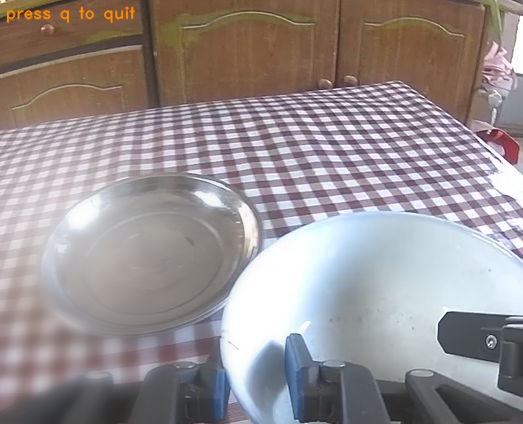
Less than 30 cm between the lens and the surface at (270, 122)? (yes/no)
No
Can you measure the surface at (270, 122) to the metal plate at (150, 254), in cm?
32.5
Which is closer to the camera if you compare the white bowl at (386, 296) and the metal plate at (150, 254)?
white bowl
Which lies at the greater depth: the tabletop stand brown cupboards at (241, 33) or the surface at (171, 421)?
tabletop stand brown cupboards at (241, 33)
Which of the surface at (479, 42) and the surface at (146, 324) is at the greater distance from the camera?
surface at (479, 42)
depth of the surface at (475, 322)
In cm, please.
13.4
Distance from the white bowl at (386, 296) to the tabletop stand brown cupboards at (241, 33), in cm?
71.9
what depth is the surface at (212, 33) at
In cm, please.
75.3
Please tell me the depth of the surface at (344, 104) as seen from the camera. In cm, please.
68.6
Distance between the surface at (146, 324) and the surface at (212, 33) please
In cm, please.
64.0
